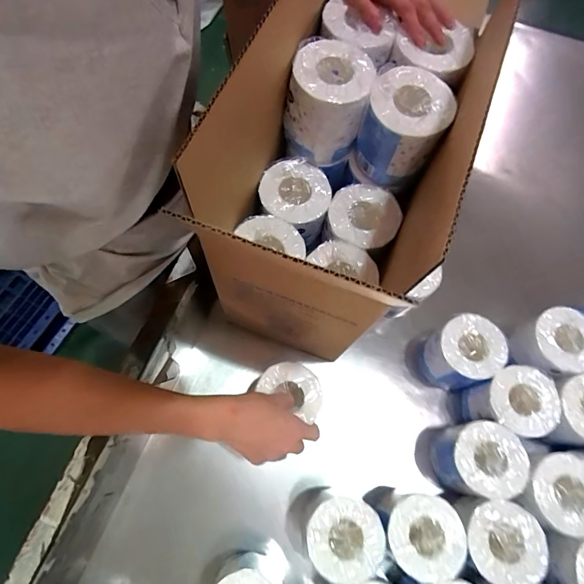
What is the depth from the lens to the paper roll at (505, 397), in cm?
60.2
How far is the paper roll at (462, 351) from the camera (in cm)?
62.4
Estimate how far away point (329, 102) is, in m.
0.454
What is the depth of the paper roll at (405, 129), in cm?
49.2
